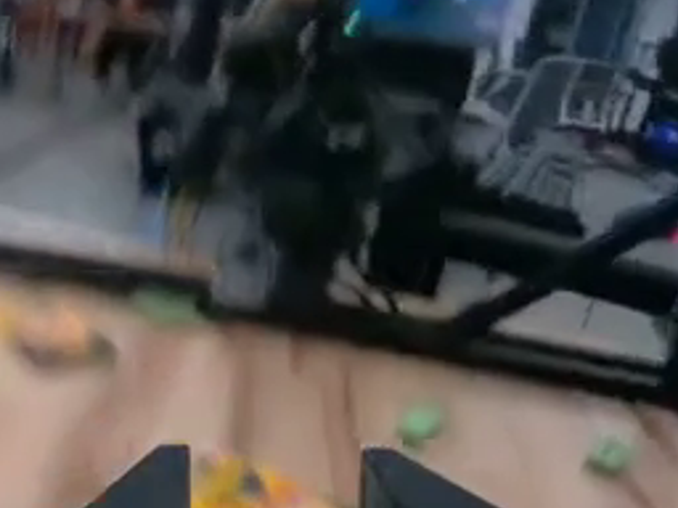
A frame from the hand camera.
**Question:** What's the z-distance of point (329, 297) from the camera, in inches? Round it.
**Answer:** Close to 26 in.

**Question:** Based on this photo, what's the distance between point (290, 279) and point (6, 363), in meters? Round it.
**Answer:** That's roughly 0.26 m.

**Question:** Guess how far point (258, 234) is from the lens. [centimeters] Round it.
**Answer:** Roughly 68 cm from the viewpoint.

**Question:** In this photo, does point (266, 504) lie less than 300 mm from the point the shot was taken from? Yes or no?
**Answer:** No

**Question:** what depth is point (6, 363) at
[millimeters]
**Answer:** Estimated at 455 mm.

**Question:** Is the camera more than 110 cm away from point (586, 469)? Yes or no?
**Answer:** No

